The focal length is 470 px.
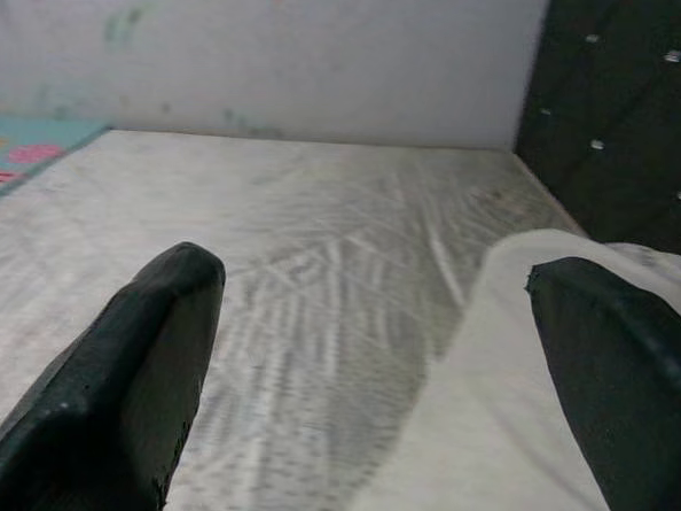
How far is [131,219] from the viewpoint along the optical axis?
0.891 metres

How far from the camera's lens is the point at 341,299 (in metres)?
0.727

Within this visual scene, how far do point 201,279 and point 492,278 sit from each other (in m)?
0.589

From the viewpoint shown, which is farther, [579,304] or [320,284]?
[320,284]

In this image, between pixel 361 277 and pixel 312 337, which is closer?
pixel 312 337

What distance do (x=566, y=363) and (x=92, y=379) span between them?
0.080 metres

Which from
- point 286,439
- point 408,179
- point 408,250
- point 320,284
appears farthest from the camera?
point 408,179

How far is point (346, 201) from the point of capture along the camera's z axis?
102.0 centimetres

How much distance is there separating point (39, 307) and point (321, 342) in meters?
0.404

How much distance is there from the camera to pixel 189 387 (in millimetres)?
82

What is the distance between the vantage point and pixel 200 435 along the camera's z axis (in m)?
0.505

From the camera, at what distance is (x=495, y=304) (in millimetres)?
542

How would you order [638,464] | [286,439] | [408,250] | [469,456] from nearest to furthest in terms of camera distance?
[638,464] → [469,456] → [286,439] → [408,250]

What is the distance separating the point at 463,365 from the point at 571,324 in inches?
15.83

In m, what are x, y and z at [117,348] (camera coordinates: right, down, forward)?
(-0.029, 0.012, 0.062)

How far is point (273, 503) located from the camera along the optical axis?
0.448 metres

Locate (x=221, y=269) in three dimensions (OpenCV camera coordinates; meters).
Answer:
(-0.025, 0.003, 0.101)

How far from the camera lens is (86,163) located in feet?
3.612

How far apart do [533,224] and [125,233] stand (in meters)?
0.804

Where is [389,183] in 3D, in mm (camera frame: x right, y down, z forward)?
(116, -170, 1115)

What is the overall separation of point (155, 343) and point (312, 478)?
459 mm

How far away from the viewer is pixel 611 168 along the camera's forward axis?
86.7 cm

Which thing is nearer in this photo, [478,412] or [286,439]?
[478,412]
